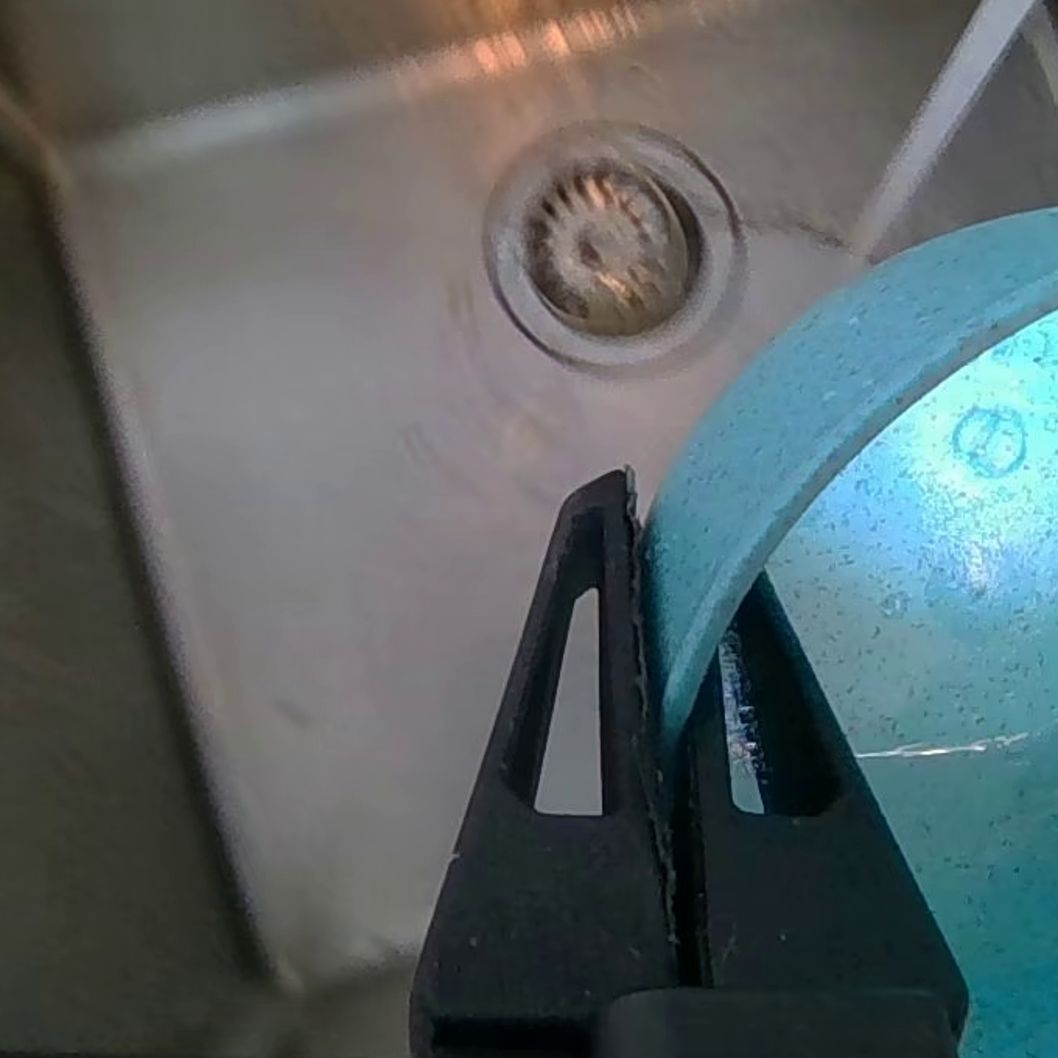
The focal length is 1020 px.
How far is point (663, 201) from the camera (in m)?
0.48
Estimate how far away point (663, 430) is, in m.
0.46
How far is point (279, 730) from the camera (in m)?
0.44
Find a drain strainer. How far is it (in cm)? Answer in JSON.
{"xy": [610, 210], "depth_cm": 47.6}
